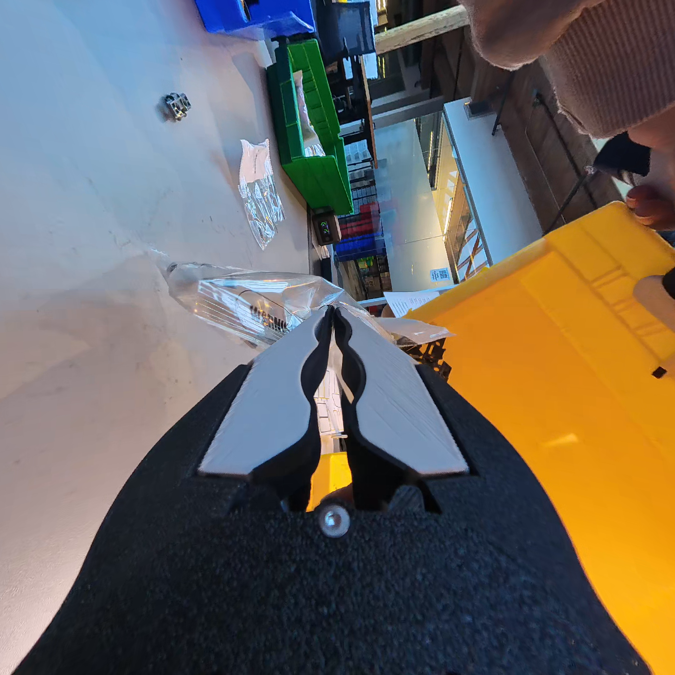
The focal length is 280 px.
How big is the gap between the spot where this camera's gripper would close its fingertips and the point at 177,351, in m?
0.14

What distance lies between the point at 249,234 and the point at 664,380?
423 mm

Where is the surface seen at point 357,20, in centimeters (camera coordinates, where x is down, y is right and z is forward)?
(-327.9, 20.9, 293.0)

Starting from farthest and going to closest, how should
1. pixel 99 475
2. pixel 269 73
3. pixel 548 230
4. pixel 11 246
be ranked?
pixel 548 230
pixel 269 73
pixel 99 475
pixel 11 246

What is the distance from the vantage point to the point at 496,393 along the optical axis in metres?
0.26

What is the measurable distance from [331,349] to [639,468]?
11.16 inches

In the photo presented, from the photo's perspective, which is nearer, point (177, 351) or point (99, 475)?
point (99, 475)

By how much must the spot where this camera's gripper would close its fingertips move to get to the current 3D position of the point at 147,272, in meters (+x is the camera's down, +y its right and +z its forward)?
(-0.031, -0.132, 0.045)

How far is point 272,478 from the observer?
6.5 cm

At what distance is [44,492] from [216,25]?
46.2 cm

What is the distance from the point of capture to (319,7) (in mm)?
2839

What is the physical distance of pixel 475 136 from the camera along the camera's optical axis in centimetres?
498.7

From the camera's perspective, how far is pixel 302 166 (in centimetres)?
53.7

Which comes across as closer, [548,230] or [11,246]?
[11,246]

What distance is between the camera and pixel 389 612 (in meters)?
0.04

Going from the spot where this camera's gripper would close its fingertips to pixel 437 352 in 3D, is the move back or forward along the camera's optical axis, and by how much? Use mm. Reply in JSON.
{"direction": "forward", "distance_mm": 78}

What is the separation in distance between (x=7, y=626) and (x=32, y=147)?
0.684 ft

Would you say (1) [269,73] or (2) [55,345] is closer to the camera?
(2) [55,345]

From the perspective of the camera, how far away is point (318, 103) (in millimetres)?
639

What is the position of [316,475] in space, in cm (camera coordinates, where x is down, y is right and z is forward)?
(18.6, -2.9, 38.3)

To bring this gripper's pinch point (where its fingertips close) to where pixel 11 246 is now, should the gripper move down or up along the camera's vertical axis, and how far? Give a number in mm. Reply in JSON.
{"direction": "up", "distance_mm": 26}

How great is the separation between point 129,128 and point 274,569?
27.8 cm

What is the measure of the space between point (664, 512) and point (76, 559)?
0.40 meters

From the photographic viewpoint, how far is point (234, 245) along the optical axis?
0.32m

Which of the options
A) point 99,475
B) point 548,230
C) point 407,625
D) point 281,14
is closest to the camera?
point 407,625

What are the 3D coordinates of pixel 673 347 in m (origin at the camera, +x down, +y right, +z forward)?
(0.007, 0.238, 0.201)

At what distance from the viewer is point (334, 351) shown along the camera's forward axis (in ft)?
0.51
